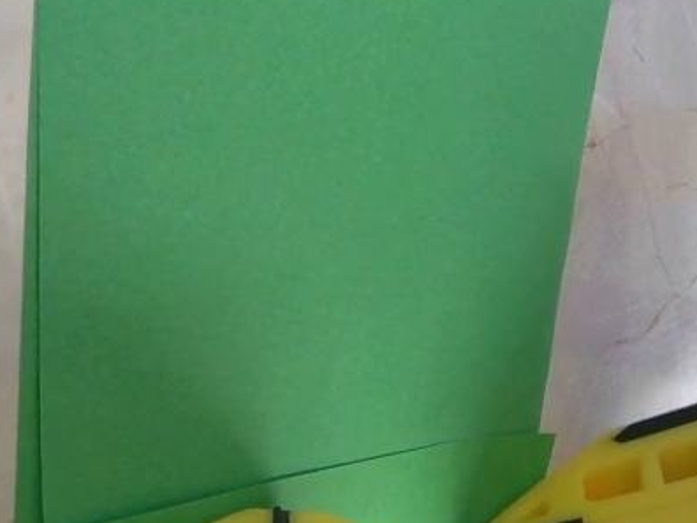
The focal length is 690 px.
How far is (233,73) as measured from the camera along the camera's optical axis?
0.262 ft

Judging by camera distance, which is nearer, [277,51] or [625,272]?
[277,51]

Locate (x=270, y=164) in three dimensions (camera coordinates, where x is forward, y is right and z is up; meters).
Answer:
(0.085, -0.010, 0.012)

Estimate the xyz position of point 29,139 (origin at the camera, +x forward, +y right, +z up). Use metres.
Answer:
(0.065, -0.031, 0.012)

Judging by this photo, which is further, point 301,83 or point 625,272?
point 625,272

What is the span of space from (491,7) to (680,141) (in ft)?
0.248

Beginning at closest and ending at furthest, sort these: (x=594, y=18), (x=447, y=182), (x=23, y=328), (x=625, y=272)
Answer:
(x=23, y=328) < (x=447, y=182) < (x=594, y=18) < (x=625, y=272)

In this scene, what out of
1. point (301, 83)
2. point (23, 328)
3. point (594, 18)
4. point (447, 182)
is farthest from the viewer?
point (594, 18)

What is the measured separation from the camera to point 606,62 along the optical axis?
13.7cm

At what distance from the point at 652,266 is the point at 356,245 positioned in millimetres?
95

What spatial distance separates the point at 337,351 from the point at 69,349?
0.039m

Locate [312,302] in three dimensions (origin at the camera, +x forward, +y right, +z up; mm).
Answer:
(93, -5, -5)

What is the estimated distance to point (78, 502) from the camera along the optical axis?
0.239 feet

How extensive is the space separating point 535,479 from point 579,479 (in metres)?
0.012

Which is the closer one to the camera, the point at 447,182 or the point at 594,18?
the point at 447,182

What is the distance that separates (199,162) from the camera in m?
0.078

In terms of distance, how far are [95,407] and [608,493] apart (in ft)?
0.316

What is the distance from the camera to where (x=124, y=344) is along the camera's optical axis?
7.5cm

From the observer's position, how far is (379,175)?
9.9 cm

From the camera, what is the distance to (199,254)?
8.0 cm

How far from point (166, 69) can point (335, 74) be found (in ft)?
0.081

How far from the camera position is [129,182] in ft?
0.238

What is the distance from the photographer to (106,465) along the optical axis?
0.246 feet
